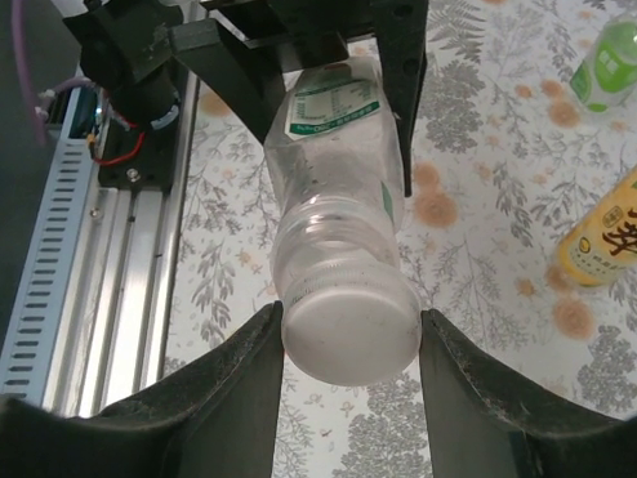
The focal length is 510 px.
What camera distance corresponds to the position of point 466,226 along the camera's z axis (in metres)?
0.515

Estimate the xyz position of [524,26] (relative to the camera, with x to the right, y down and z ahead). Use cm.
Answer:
(27.5, -28.4, 66.2)

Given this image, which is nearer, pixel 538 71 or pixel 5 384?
pixel 5 384

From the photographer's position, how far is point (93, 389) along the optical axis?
0.430m

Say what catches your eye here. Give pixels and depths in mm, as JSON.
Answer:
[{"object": "aluminium rail", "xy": [87, 271], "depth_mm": 480}, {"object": "white cap", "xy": [346, 335], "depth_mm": 137}]

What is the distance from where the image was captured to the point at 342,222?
159 millimetres

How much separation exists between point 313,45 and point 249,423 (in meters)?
0.195

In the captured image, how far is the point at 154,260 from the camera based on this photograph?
0.489 metres

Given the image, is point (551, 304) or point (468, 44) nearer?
point (551, 304)

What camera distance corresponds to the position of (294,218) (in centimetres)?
17.0

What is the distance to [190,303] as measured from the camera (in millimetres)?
468

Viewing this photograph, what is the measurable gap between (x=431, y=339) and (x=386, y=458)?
1.066ft

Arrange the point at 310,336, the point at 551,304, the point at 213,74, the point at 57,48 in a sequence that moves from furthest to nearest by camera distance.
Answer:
1. the point at 57,48
2. the point at 551,304
3. the point at 213,74
4. the point at 310,336

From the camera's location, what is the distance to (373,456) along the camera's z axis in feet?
1.343

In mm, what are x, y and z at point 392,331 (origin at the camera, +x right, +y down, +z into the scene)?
(20, 25, 135)

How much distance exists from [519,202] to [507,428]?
0.510 m

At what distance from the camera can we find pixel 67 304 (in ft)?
1.521

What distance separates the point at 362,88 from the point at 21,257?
0.397 meters
